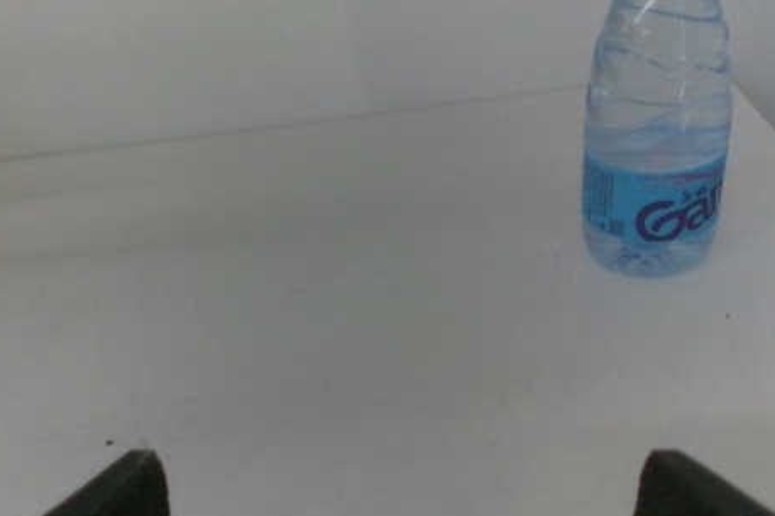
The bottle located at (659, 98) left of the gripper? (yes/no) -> No
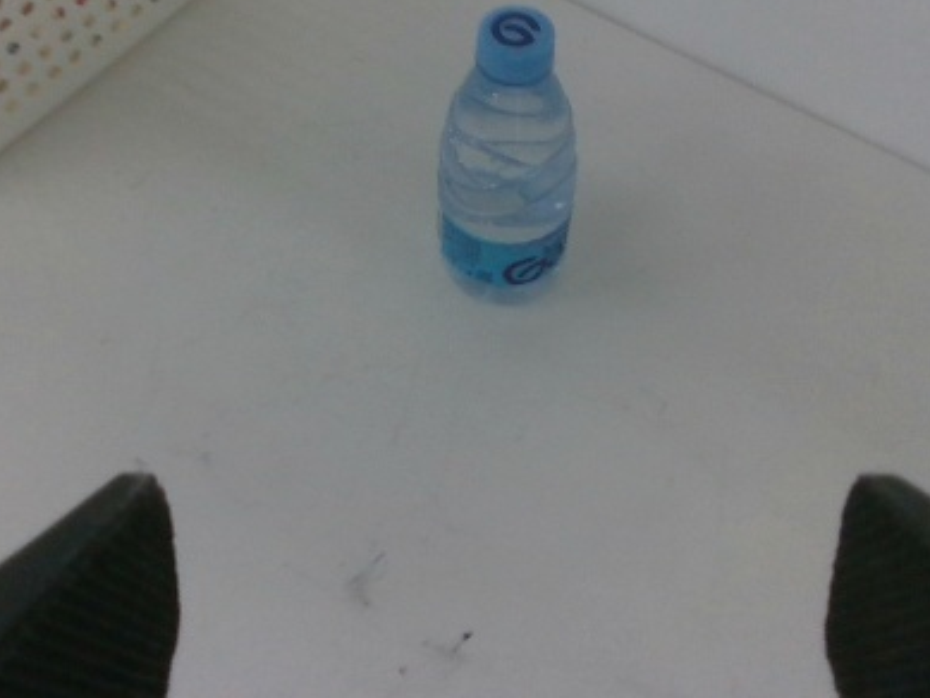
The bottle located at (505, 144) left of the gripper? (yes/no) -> No
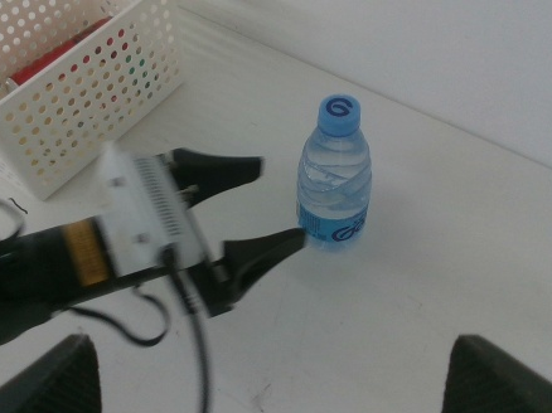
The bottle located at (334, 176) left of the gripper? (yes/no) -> No
